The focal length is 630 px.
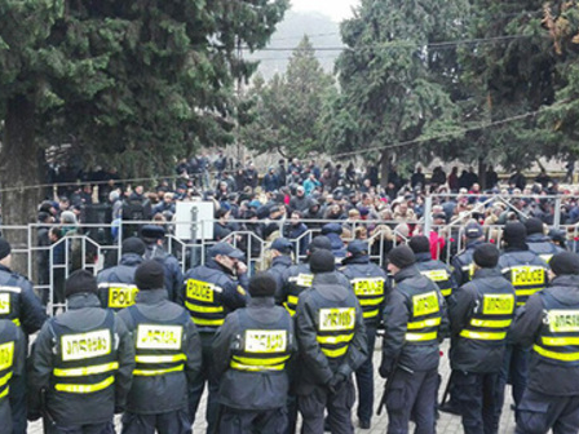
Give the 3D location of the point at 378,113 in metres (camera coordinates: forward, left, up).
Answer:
(28.62, -4.01, 4.71)

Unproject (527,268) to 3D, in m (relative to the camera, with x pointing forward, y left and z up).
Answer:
(6.97, -2.65, -0.57)

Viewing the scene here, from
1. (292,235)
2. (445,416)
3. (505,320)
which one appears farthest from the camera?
(292,235)

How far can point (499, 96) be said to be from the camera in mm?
22182

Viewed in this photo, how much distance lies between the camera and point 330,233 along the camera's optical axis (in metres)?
7.94

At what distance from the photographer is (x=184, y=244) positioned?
9.91m

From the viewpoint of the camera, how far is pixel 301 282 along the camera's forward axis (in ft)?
21.5

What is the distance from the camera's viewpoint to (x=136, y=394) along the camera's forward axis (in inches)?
202

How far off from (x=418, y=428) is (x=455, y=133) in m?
21.4

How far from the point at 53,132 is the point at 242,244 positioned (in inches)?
260

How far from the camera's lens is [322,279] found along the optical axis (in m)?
5.74

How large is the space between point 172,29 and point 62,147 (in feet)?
43.3

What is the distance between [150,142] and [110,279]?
8.02 m

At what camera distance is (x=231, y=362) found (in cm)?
523

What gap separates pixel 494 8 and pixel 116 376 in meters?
20.0

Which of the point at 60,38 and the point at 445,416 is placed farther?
the point at 60,38

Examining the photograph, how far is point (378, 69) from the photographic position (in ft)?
90.1

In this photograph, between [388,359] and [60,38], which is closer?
[388,359]

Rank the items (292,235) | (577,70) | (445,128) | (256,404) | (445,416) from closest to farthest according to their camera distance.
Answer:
1. (256,404)
2. (445,416)
3. (292,235)
4. (577,70)
5. (445,128)

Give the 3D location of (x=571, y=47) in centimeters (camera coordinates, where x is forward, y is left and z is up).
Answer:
(1906, -858, 516)

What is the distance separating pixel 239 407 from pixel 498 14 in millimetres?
19572

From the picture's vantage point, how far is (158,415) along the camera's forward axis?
5.27 metres

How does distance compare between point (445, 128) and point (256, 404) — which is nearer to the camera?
point (256, 404)
